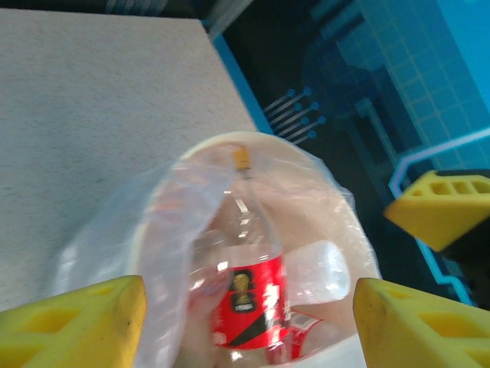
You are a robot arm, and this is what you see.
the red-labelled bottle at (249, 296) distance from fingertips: 14.2 cm
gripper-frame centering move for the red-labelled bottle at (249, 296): right 0.1 cm, down 10.5 cm
